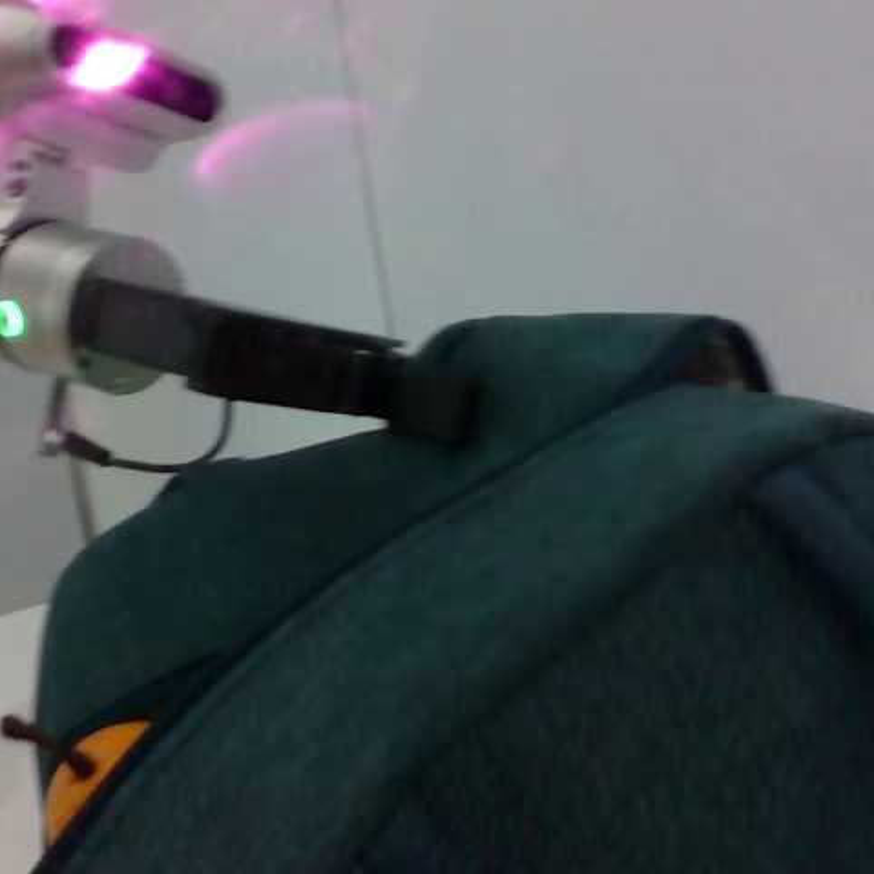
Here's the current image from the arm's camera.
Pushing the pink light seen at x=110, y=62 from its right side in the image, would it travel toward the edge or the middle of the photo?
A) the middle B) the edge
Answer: B)
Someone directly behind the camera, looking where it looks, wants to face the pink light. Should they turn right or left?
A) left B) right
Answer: A)
